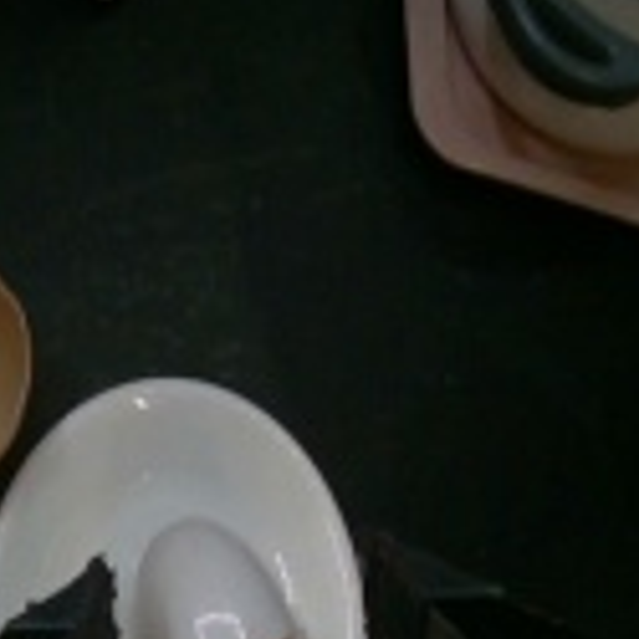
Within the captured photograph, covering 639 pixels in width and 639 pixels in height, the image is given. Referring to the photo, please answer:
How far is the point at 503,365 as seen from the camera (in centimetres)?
26.9

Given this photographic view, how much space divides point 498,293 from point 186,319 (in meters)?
0.105

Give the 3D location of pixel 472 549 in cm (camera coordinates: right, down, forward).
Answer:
(4.5, 5.2, 24.4)

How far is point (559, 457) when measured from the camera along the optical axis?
263 millimetres

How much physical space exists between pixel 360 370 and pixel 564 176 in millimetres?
91

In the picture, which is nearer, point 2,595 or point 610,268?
point 2,595

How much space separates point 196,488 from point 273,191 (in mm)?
82

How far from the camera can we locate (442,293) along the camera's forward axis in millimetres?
272

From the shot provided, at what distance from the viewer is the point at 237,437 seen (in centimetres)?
22.7

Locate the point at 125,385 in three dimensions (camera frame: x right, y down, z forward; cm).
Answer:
(-5.5, 1.4, 22.4)

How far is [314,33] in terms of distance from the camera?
0.294m

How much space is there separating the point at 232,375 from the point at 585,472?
0.375 ft

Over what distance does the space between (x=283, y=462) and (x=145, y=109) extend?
3.95 inches

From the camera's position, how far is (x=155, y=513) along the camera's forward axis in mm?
216

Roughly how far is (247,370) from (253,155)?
58mm

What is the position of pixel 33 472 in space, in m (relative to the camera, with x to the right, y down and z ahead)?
(-0.077, 0.031, 0.206)

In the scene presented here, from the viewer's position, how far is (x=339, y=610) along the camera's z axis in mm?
219

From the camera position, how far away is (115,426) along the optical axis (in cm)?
21.8

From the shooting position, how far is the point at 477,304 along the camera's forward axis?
27.4cm

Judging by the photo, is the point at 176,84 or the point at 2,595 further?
the point at 176,84
